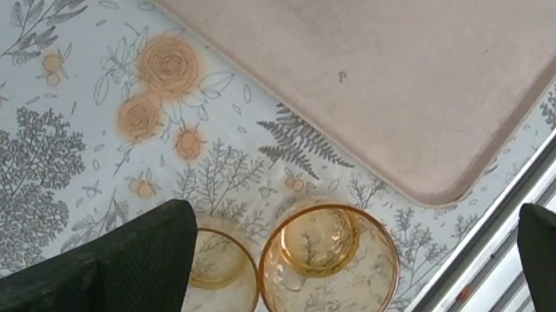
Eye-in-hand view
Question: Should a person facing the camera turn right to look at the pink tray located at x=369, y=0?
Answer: No

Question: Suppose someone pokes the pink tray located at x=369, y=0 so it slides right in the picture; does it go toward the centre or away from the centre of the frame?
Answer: Away from the centre

